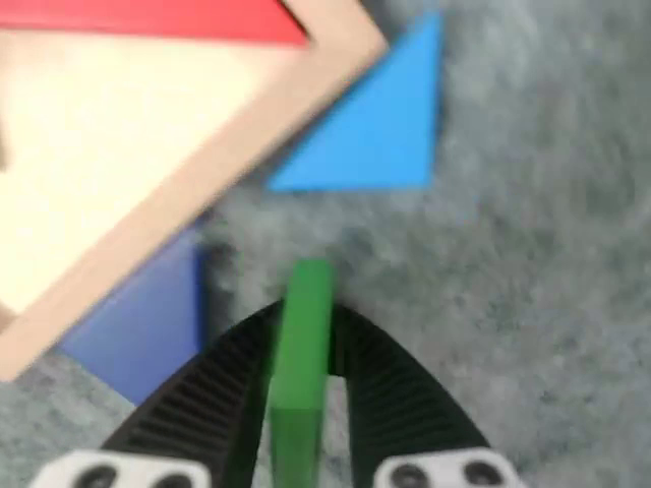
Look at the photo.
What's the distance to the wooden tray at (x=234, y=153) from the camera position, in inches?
Depth: 3.7 inches.
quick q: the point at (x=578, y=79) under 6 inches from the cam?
yes
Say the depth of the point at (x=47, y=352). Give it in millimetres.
Estimated at 126 millimetres.
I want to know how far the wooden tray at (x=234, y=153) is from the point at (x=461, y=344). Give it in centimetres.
7.5 centimetres or so.
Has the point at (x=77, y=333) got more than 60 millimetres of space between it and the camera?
yes
